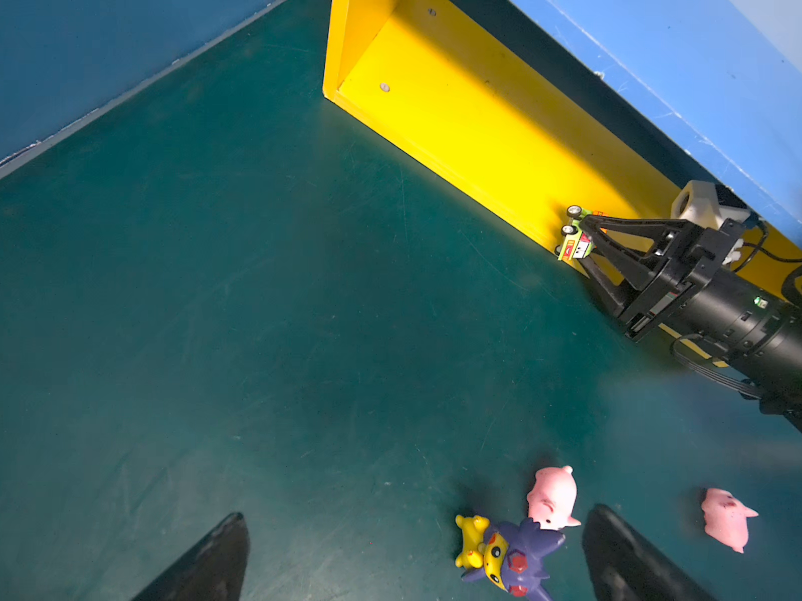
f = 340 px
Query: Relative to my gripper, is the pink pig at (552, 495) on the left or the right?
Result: Right.
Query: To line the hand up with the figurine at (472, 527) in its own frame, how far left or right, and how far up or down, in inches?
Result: Right 1.6 in, then down 4.8 in.
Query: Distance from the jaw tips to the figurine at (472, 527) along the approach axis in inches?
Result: 3.3 in.
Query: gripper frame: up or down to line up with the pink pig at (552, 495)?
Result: Down.
